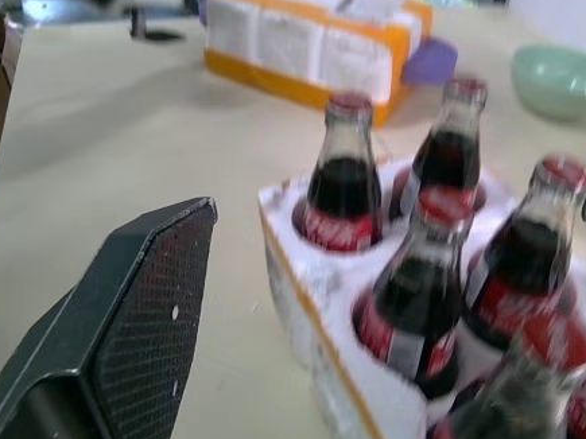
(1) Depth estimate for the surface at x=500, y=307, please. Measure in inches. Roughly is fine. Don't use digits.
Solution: twelve inches
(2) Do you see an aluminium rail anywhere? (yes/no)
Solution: no
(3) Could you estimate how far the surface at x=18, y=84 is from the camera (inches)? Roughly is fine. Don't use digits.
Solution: twenty-five inches
